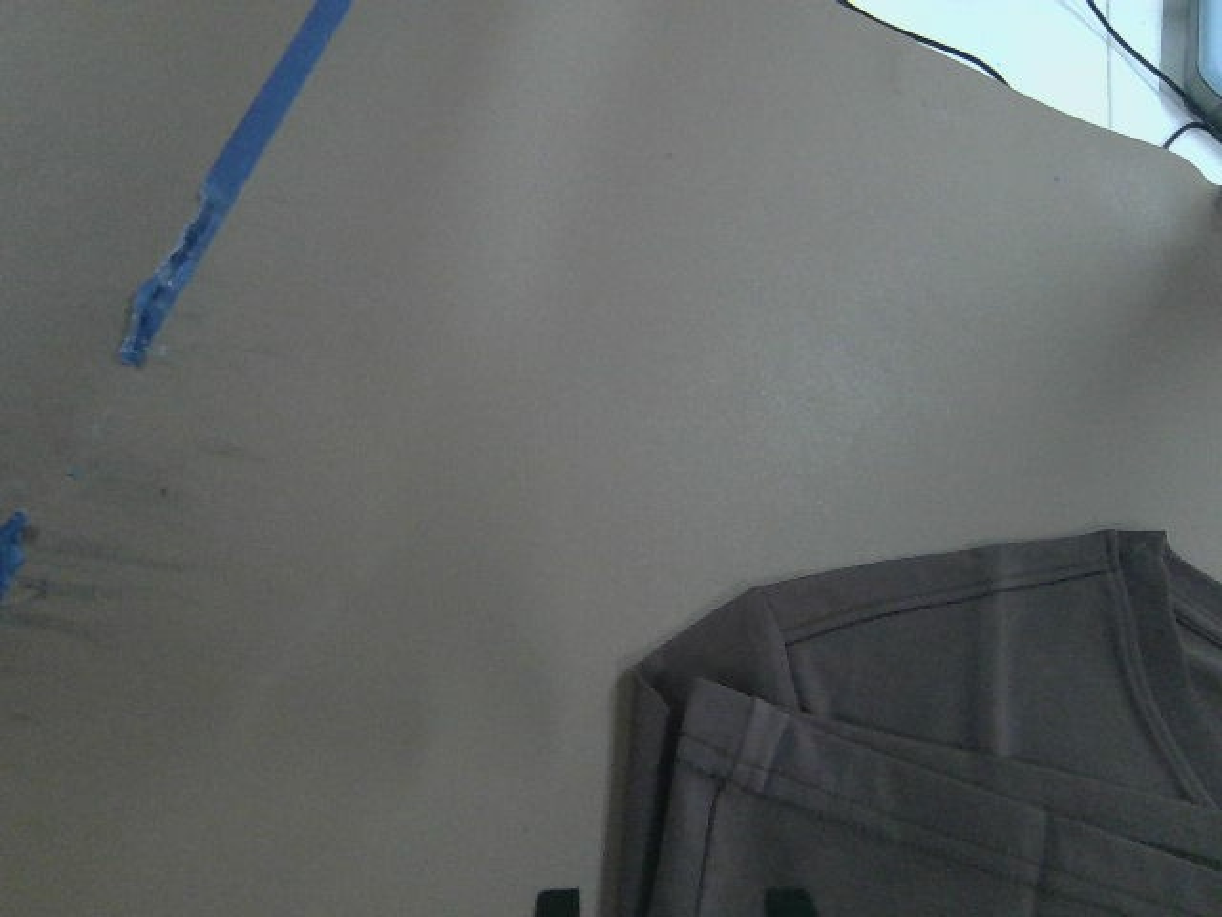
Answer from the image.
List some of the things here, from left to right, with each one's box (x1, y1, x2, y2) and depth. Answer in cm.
1. blue tape strip: [0, 510, 29, 600], 20.2 cm
2. blue tape strip: [120, 0, 351, 365], 23.4 cm

